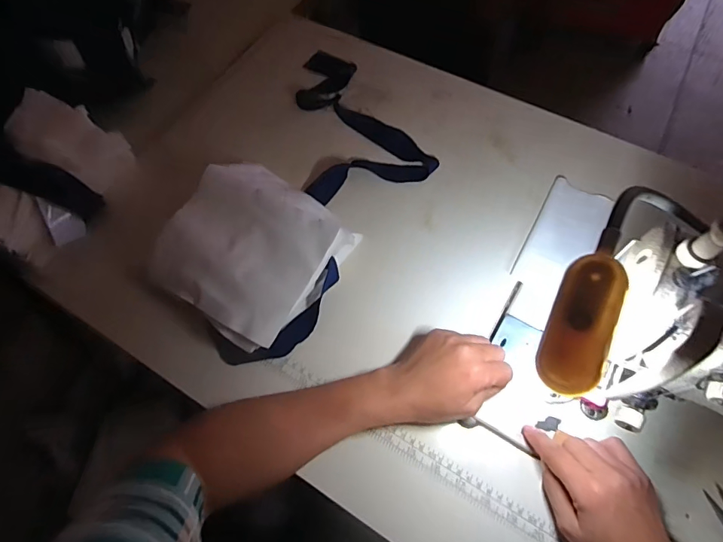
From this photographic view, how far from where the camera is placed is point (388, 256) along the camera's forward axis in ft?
1.643

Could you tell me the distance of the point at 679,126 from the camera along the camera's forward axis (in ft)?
5.123

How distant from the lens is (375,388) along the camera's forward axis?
0.405 m

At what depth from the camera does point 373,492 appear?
694 millimetres

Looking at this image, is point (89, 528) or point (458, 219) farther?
point (458, 219)

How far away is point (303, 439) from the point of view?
1.317 ft

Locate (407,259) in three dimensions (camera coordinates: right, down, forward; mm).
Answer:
(52, -13, 499)

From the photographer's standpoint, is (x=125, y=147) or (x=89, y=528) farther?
(x=125, y=147)

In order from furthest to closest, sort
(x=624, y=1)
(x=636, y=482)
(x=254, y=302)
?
1. (x=624, y=1)
2. (x=254, y=302)
3. (x=636, y=482)

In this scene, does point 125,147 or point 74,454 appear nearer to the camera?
point 125,147

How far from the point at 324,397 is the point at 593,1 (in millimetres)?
1728

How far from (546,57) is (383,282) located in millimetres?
1590

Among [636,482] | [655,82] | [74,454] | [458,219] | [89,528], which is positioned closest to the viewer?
[89,528]

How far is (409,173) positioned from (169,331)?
333 millimetres

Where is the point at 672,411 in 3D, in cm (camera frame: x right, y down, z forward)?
(28.6, 12.9, 40.5)

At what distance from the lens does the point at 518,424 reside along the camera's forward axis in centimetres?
42.6

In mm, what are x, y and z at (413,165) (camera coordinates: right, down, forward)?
(65, -132, 555)

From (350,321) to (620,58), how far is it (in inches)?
65.35

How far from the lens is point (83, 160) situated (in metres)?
0.514

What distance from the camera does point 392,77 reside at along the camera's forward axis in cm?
63.2

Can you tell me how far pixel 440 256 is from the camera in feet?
1.631

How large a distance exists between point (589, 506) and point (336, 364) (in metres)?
0.248

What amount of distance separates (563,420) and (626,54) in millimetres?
1641
